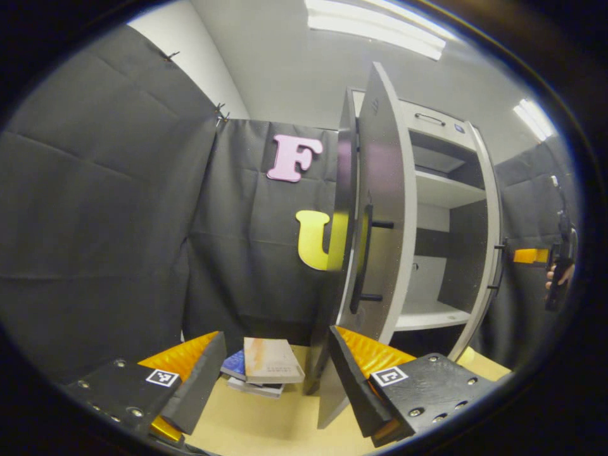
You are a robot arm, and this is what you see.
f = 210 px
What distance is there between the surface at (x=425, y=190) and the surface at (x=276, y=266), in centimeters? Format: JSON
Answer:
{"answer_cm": 72.8}
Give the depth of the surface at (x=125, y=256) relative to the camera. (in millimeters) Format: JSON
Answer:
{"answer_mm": 473}
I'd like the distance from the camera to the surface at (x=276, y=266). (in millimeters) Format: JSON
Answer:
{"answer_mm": 925}
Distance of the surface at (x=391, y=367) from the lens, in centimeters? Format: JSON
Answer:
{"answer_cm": 7.5}
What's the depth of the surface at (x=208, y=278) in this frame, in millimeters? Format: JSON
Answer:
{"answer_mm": 823}
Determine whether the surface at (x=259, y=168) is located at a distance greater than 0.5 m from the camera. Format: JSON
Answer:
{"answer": true}
